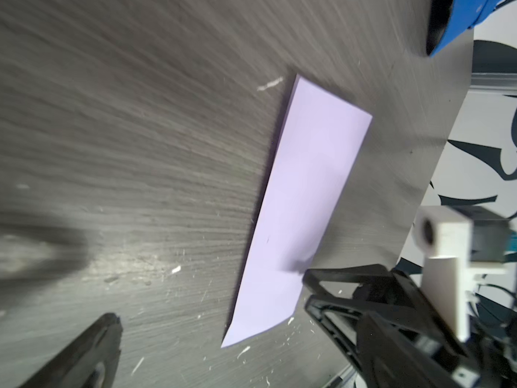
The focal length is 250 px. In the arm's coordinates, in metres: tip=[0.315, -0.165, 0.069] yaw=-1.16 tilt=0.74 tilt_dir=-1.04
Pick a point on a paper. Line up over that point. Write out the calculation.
Paper: at (325, 127)
Where the gripper would land: (162, 257)
Offset right in the image ≈ 0.149 m
Offset up in the image ≈ 0.047 m
Image right, in the arm's axes = (cos(yaw), sin(yaw)) = (cos(-1.16), sin(-1.16)) = (0.399, -0.917)
Image up, in the arm's axes = (-sin(yaw), cos(yaw)) = (0.917, 0.399)
Move = offset right * image right + offset up * image up = 0.149 * (0.399, -0.917) + 0.047 * (0.917, 0.399) = (0.103, -0.118) m
Target = tip + move = (0.315, -0.165) + (0.103, -0.118) = (0.418, -0.283) m
Distance to move = sqrt(0.103^2 + (-0.118)^2) = 0.157 m
Lined up before moving (within 0.02 m)? 0.157 >= 0.02, so no
